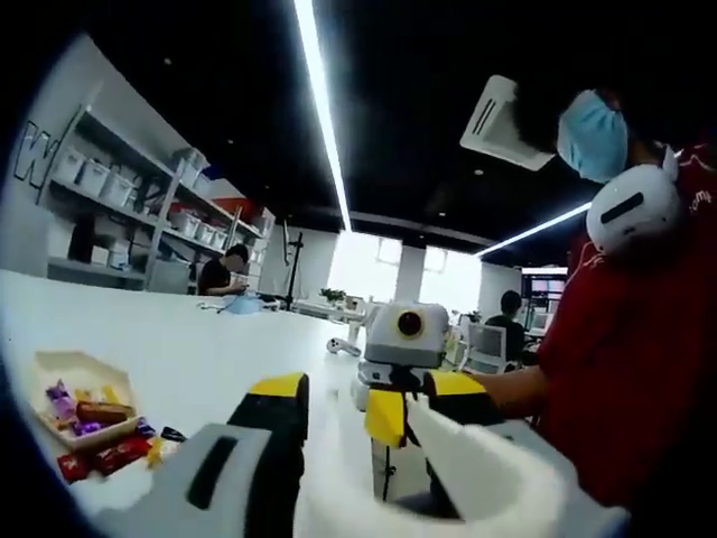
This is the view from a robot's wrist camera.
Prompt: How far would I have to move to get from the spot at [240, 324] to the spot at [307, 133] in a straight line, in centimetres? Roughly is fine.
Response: 249 centimetres

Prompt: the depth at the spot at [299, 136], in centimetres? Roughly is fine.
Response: 256 centimetres

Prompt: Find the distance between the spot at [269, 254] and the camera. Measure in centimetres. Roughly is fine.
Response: 520 centimetres

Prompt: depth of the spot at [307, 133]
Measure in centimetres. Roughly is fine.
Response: 251 centimetres

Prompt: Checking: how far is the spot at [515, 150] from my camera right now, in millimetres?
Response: 1674 millimetres

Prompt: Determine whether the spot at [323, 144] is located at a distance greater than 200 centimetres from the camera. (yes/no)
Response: yes

